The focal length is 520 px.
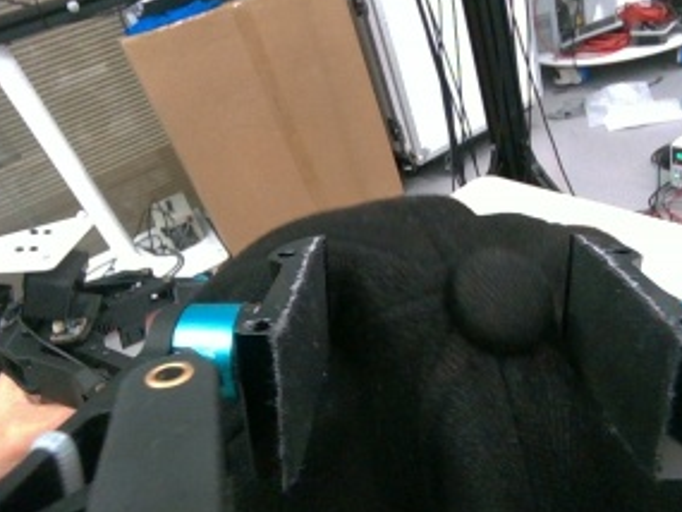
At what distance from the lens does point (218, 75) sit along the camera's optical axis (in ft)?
5.410

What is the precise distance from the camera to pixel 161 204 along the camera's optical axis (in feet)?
7.989

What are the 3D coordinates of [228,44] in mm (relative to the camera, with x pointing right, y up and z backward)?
(-341, 652, -1629)

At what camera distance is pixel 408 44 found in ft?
5.787

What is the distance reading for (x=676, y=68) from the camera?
91.36 inches

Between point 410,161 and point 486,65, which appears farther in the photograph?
point 410,161

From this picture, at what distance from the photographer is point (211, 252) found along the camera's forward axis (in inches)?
85.74

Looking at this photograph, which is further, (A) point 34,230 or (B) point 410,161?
(B) point 410,161

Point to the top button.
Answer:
[501,297]

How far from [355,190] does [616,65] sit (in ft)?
5.530

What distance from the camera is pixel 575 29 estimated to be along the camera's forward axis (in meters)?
2.553

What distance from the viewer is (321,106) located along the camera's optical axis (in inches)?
69.86

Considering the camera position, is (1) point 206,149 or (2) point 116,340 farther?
(1) point 206,149

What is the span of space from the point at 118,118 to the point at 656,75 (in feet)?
8.161

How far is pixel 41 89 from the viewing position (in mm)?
2232

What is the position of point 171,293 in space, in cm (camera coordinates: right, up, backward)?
(-11.8, -2.6, -38.2)

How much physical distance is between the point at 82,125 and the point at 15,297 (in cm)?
227.9

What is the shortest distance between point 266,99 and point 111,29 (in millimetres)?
982
